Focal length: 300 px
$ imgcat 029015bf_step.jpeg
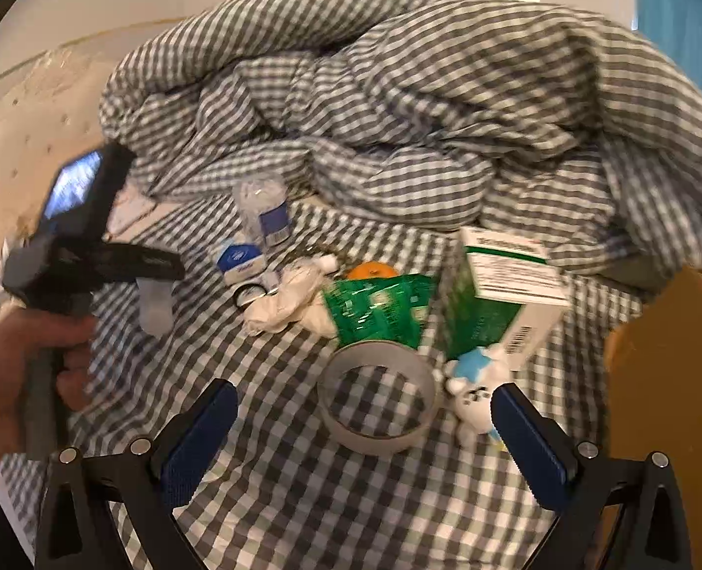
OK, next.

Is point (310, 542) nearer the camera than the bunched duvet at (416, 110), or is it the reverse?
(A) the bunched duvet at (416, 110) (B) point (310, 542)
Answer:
(B) point (310, 542)
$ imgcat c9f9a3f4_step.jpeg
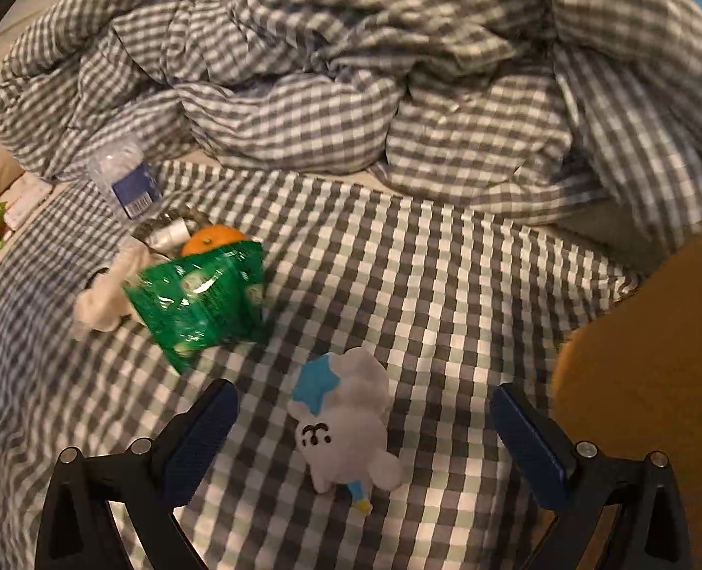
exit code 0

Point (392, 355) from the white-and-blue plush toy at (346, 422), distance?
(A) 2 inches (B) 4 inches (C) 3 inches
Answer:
(C) 3 inches
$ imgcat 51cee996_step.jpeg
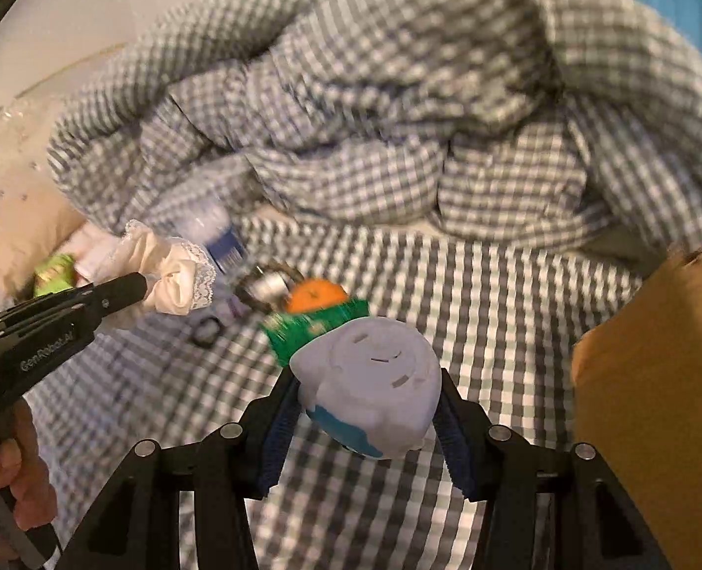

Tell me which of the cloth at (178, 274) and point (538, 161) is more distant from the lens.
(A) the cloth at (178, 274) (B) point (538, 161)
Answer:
(B) point (538, 161)
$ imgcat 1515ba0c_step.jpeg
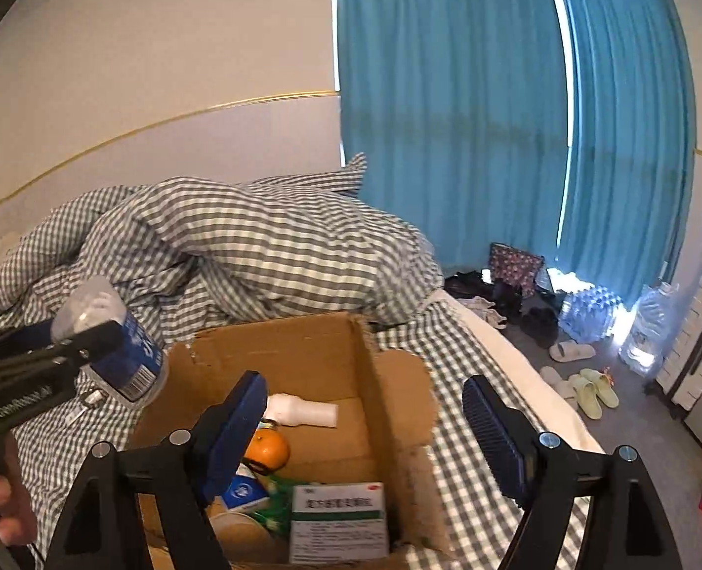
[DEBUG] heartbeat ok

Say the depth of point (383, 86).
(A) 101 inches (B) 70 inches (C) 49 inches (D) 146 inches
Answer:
(C) 49 inches
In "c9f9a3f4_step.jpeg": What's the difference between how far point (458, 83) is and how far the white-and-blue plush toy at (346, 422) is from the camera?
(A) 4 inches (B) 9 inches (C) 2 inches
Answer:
(A) 4 inches
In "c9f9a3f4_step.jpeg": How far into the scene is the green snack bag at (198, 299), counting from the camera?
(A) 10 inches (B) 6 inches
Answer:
(B) 6 inches
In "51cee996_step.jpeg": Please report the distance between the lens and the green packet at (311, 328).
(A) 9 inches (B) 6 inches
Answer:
(A) 9 inches
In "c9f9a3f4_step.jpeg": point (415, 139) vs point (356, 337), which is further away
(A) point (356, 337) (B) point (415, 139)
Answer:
(B) point (415, 139)
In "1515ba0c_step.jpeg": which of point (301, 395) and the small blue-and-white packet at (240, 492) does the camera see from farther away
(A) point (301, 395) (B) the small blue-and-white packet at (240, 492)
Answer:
(A) point (301, 395)
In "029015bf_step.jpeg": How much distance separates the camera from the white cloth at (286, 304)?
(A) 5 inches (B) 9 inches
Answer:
(B) 9 inches
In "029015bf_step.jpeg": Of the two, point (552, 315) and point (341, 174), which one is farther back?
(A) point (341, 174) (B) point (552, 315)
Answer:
(A) point (341, 174)
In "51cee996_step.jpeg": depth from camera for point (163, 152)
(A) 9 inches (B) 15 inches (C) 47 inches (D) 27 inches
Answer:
(B) 15 inches
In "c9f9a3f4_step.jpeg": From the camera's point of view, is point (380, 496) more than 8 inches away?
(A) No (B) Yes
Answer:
(A) No
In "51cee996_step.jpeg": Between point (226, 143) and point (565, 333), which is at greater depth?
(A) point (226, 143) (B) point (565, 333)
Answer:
(A) point (226, 143)
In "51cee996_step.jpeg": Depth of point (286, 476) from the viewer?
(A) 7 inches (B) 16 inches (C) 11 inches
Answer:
(A) 7 inches
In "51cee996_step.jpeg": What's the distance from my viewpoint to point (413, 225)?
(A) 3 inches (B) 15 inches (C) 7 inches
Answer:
(B) 15 inches
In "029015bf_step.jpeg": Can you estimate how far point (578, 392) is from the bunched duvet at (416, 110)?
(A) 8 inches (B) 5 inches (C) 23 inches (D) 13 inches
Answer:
(D) 13 inches
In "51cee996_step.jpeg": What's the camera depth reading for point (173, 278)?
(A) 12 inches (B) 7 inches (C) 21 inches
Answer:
(B) 7 inches
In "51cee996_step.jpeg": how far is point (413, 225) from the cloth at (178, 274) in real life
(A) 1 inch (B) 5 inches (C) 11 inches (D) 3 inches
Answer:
(C) 11 inches
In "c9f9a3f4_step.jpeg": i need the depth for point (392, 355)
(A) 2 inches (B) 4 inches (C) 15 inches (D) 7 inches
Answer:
(D) 7 inches
